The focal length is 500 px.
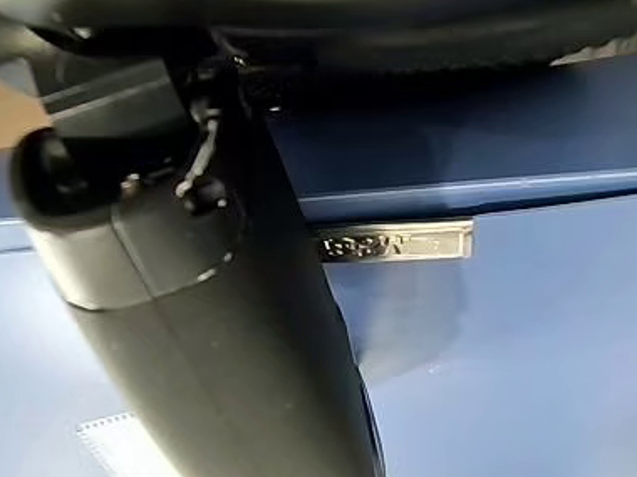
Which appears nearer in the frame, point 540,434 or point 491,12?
point 491,12

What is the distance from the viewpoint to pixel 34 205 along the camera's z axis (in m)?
0.06

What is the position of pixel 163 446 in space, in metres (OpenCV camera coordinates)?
(-0.024, 0.032, 0.078)

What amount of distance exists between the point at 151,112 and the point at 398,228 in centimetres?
5.1

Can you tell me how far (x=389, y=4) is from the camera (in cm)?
5.0

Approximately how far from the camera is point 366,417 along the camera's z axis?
0.09 meters

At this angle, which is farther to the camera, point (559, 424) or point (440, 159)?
point (559, 424)

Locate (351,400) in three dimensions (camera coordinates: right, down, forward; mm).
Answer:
(5, 27, 83)

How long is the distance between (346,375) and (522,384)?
69mm

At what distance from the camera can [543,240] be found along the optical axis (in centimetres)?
10.1

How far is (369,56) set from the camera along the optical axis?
61 mm

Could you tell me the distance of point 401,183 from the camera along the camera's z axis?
92mm

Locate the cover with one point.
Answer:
(589,365)

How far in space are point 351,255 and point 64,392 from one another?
7.1 centimetres

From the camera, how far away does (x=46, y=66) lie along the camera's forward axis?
0.05 metres

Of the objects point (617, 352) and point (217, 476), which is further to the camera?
point (617, 352)

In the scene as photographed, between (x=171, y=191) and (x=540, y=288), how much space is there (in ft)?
0.28

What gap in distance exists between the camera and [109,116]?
5.7 cm
